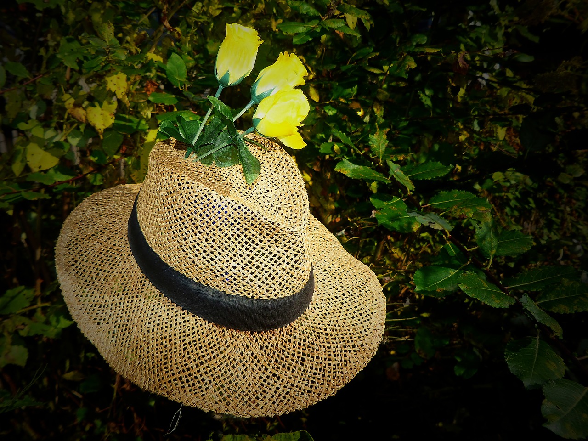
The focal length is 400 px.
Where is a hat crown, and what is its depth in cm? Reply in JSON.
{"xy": [228, 222], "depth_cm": 36.1}
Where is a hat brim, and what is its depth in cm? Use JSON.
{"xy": [204, 344], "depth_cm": 37.9}
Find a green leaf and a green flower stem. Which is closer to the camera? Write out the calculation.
Green leaf: at (539, 277), depth: about 43.7 cm
Green flower stem: at (207, 115), depth: about 37.7 cm
Comparison: 37.7 < 43.7
Closer to the camera: green flower stem
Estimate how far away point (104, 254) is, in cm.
42.6
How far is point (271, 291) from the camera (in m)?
0.384
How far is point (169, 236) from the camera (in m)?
0.380
